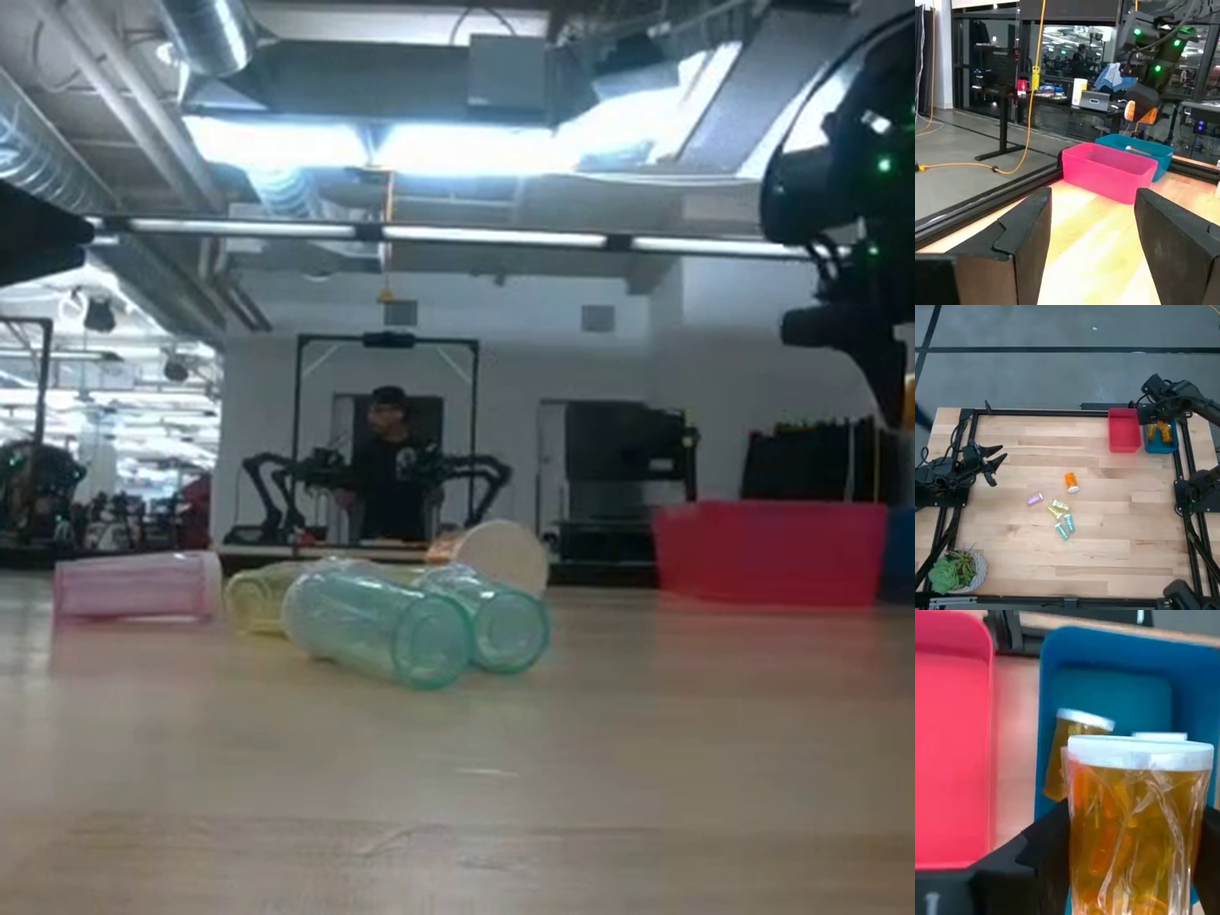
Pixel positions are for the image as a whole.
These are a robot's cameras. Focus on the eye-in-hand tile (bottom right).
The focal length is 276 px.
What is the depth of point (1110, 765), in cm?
7.4
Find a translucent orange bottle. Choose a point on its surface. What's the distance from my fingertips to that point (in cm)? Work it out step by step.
Where the fingertips would meet: at (1128, 809), depth ≈ 10.9 cm
Translucent orange bottle: at (1137, 831), depth ≈ 7.6 cm
Forward = object depth − fingertip depth = 7.6 − 10.9 = -3.3 cm
Right of the fingertips ≈ -0.1 cm
Down from the fingertips ≈ 0.0 cm
Distance = √(forward² + right² + down²) = √((-3.3)² + (-0.1)² + 0.0²) = 3.3 cm
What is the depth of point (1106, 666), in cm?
23.0
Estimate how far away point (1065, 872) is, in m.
0.083
